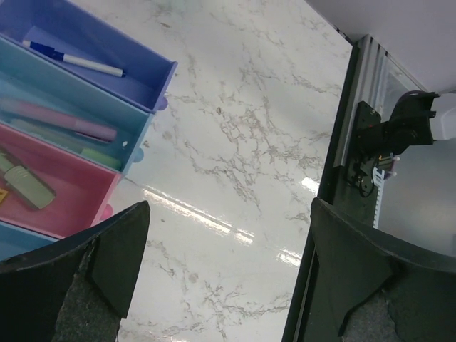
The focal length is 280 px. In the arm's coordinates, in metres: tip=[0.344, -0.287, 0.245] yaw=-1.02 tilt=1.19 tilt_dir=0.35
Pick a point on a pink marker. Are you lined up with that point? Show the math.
Pink marker: at (26, 110)
Going straight down, the gripper lands at: (149, 229)
Gap right in the picture ~ -0.143 m
Gap up in the picture ~ 0.118 m
Picture right, in the arm's axes = (cos(yaw), sin(yaw)) = (cos(-1.02), sin(-1.02)) = (0.523, -0.852)
Picture up, in the arm's axes = (-sin(yaw), cos(yaw)) = (0.852, 0.523)
Move = gap right * picture right + gap up * picture up = -0.143 * (0.523, -0.852) + 0.118 * (0.852, 0.523) = (0.026, 0.184) m
Goal = tip + move = (0.344, -0.287) + (0.026, 0.184) = (0.370, -0.103) m
Length of the move = sqrt(0.026**2 + 0.184**2) = 0.186 m
Lined up (within 0.02 m)? 0.186 >= 0.02, so no
